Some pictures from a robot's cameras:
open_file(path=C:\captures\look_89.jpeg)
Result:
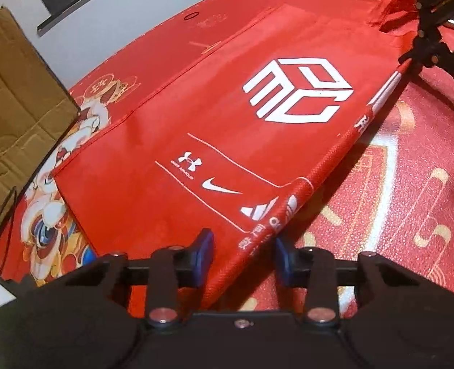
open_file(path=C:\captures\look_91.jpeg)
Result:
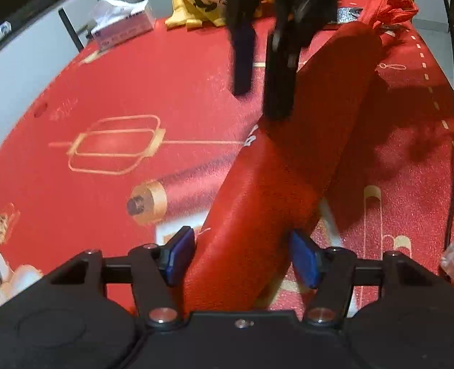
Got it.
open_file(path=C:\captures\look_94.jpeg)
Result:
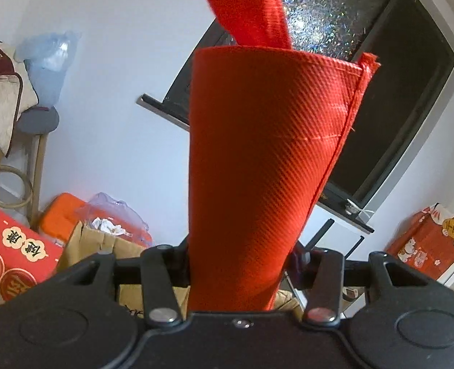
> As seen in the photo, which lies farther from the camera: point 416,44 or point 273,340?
point 416,44
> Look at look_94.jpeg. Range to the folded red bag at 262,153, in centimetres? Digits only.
8.0
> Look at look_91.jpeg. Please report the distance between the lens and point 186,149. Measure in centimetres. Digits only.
25.7
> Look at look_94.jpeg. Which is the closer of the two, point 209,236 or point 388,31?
point 209,236
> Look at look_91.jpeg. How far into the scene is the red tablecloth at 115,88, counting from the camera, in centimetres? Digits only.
38.6
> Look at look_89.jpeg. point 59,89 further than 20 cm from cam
Yes.
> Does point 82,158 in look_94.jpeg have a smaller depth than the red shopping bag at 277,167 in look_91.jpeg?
No.
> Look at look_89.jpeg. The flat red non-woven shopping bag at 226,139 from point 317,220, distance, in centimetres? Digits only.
9.6
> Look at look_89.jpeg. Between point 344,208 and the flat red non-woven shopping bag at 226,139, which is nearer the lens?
point 344,208
